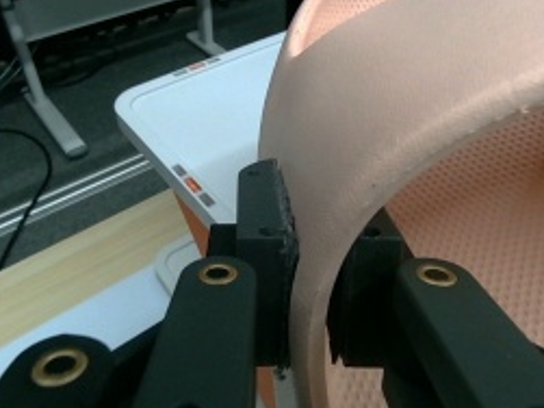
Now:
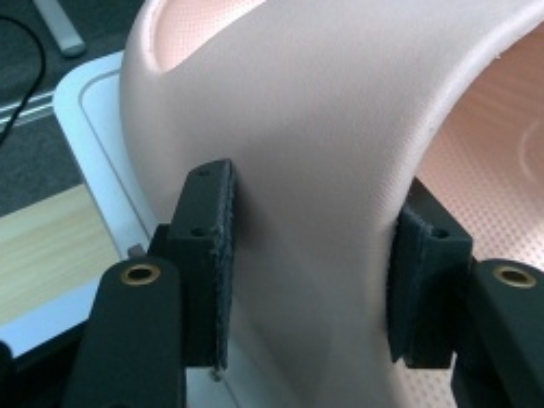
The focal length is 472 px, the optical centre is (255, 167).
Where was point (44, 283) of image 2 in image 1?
[91, 286]
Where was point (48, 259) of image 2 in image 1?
[92, 269]
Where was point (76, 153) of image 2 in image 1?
[134, 128]
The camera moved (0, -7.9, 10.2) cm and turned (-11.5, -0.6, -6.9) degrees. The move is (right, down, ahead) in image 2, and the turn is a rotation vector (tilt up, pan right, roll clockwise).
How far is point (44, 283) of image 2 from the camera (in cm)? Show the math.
Same point in image 1: (91, 286)
Lens distortion: small
With the camera's turn undone = (91, 286) rotated by (11.5, 0.6, 6.9) degrees = (93, 169)
Shift in y = 169 - 283 = -114 px
Pixels from centre = 169 - 167 = 2 px
Depth = (focal length * move down - pixels from centre * move ahead) / shift = (472 * (-7.9) - 2 * 10.2) / (-114) = (-3728.8 - 20.4) / (-114) = -3749.2 / (-114) = 32.9 cm
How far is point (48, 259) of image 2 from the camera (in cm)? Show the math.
Same point in image 1: (92, 269)
Lens distortion: small
With the camera's turn undone = (92, 269) rotated by (11.5, 0.6, 6.9) degrees = (95, 153)
Shift in y = 153 - 259 = -106 px
Pixels from centre = 153 - 167 = -14 px
Depth = (focal length * move down - pixels from centre * move ahead) / shift = (472 * (-7.9) - (-14) * 10.2) / (-106) = (-3728.8 - (-142.8)) / (-106) = -3586 / (-106) = 33.8 cm
